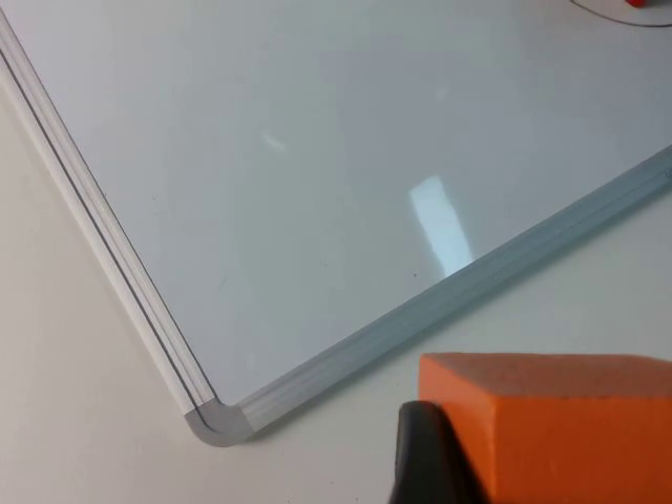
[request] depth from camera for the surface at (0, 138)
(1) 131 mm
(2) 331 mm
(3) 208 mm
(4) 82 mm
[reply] 2
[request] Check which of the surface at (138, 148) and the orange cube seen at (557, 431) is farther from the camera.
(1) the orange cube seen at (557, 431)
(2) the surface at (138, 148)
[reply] 2
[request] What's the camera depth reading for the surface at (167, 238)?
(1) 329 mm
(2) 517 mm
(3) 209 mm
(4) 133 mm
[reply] 1
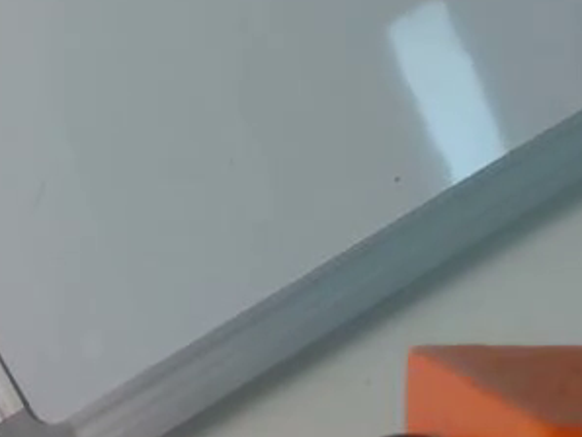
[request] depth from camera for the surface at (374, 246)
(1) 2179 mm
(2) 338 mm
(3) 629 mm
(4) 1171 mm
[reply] 2
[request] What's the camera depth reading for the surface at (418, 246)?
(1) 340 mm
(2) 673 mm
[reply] 1
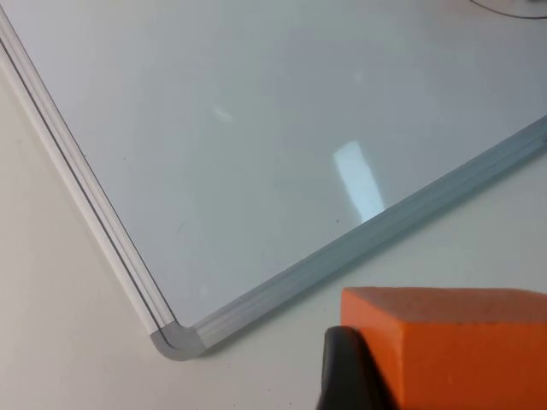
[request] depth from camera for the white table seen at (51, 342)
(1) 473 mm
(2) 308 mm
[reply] 2
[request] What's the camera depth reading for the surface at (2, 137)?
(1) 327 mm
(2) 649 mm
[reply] 1
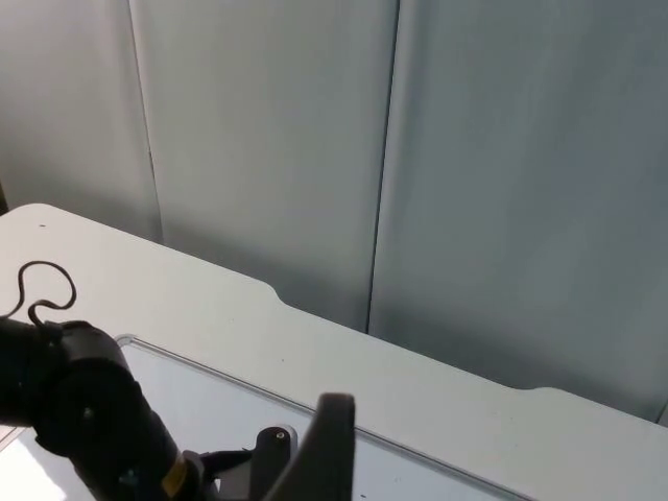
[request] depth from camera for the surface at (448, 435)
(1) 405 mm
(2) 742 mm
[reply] 2
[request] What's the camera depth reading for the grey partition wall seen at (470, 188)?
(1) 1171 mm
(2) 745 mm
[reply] 2
